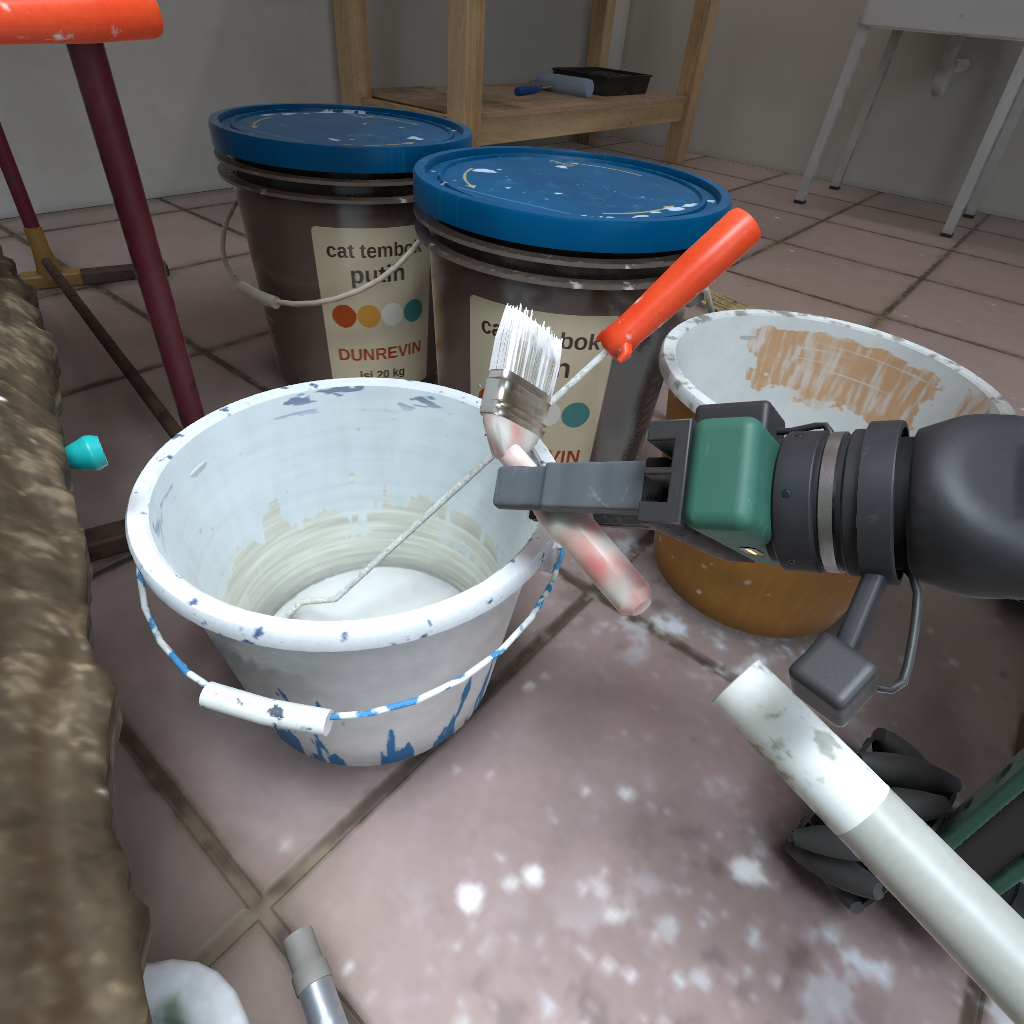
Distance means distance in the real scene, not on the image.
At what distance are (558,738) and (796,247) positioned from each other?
1803mm

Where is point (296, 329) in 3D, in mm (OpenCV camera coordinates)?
(-310, -263, 896)

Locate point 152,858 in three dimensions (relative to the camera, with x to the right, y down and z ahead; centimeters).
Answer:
(-26.0, 25.1, 45.0)

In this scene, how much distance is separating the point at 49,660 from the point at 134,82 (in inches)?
76.40

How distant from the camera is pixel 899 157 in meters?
2.50

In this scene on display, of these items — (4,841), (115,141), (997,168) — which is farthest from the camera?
(997,168)

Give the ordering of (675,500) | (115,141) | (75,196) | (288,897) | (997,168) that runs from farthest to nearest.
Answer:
(997,168) → (75,196) → (115,141) → (288,897) → (675,500)

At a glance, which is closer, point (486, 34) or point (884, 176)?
point (486, 34)

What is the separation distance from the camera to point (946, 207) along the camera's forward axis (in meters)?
2.44

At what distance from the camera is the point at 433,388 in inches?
22.34

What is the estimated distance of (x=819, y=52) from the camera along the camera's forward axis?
251.4 centimetres

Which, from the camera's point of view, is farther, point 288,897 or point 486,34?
point 486,34

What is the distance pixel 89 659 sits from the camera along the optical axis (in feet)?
0.83

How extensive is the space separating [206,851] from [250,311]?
1014mm

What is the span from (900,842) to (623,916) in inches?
9.88

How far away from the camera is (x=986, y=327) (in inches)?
56.34

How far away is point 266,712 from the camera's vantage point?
374mm

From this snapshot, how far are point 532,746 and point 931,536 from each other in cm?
39.2

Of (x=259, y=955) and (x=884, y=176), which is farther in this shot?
(x=884, y=176)

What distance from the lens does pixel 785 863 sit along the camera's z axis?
480 mm

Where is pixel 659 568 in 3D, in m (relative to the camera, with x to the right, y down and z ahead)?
(0.170, 0.065, 0.718)

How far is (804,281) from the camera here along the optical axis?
1593 mm

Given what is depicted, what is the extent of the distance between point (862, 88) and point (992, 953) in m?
3.15
